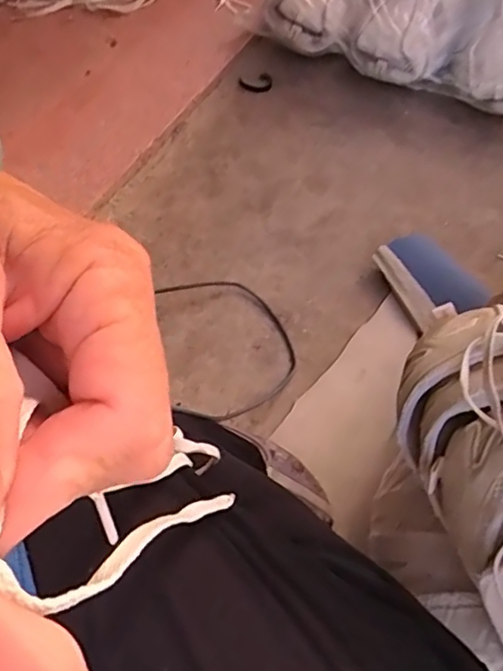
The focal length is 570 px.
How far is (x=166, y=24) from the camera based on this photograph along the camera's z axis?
1.024m

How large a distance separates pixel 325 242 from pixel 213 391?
0.289 meters

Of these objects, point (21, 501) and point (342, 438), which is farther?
point (342, 438)

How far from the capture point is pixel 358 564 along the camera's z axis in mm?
334

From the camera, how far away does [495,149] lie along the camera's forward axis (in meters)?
0.867

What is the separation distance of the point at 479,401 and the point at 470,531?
7.8 cm

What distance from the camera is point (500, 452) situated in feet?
1.150

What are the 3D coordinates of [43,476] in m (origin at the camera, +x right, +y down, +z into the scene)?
(-0.041, 0.027, 0.113)

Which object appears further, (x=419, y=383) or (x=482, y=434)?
(x=419, y=383)

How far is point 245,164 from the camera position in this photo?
84.9 centimetres

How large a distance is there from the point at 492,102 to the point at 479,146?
0.216ft

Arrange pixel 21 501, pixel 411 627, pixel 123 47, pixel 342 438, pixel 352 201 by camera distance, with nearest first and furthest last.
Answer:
pixel 21 501 → pixel 411 627 → pixel 342 438 → pixel 352 201 → pixel 123 47

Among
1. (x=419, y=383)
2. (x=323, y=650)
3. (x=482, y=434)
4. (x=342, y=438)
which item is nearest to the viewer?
(x=323, y=650)

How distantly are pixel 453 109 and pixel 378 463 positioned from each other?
0.583 metres

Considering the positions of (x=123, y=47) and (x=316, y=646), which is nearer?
(x=316, y=646)

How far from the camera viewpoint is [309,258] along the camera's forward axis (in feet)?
2.703

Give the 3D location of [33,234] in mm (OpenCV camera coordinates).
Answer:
(-51, -24, 127)

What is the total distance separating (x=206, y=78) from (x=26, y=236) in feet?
2.995

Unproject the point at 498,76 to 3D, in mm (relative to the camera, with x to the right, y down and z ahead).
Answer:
(361, -380, 820)

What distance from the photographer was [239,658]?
23.9cm

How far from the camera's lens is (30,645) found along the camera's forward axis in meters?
0.103

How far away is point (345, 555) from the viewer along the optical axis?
337mm

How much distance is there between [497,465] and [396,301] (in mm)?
413
